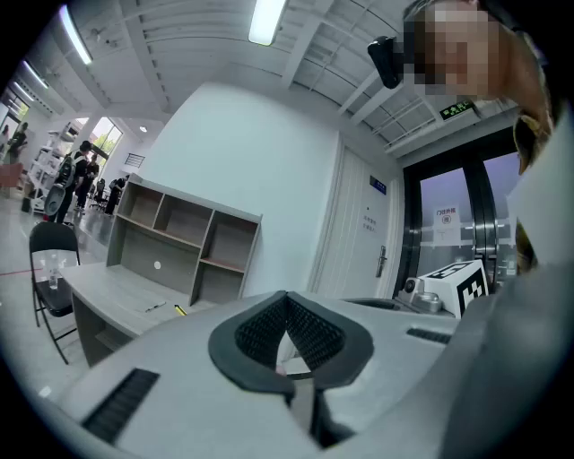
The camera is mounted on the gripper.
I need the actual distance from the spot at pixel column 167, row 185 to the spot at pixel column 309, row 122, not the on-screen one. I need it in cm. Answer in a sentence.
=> The estimated distance from the spot at pixel column 309, row 122 to the spot at pixel column 167, row 185 is 129.9 centimetres.
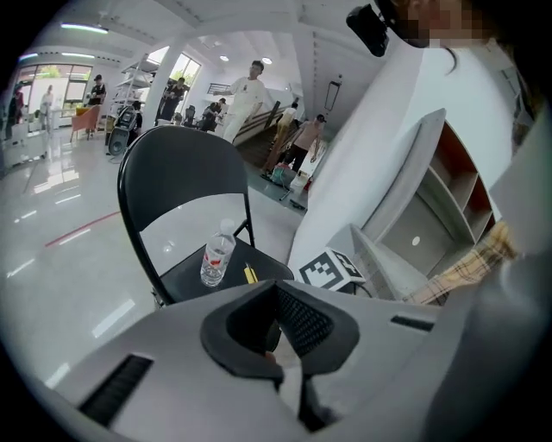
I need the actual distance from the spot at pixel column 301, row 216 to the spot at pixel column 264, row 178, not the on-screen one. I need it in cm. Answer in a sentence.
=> The estimated distance from the spot at pixel column 264, row 178 to the spot at pixel column 301, row 216 is 136.4 centimetres.
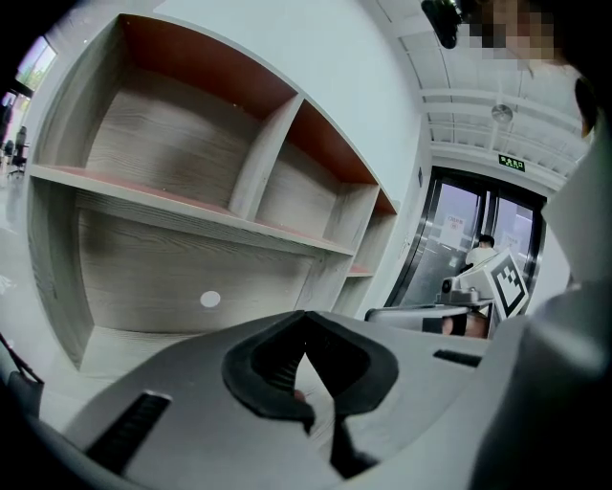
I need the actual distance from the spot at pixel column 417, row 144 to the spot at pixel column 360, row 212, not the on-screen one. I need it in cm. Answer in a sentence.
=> The estimated distance from the spot at pixel column 360, row 212 to the spot at pixel column 417, row 144 is 121.1 centimetres.
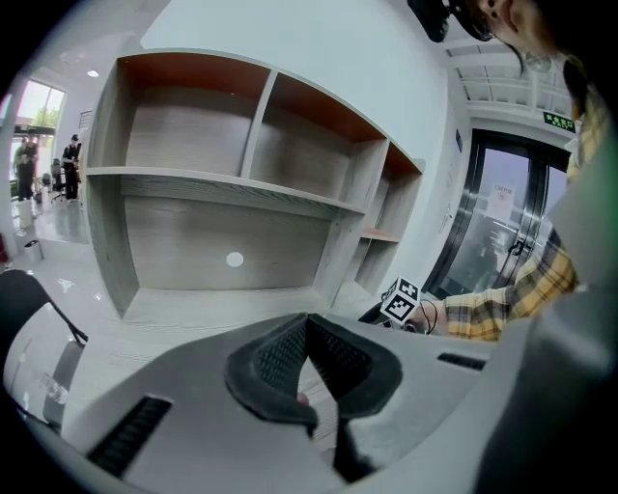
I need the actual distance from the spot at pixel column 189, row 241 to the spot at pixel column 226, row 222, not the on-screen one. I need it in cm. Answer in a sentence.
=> The estimated distance from the spot at pixel column 226, row 222 to the spot at pixel column 189, row 241 is 11.3 centimetres.
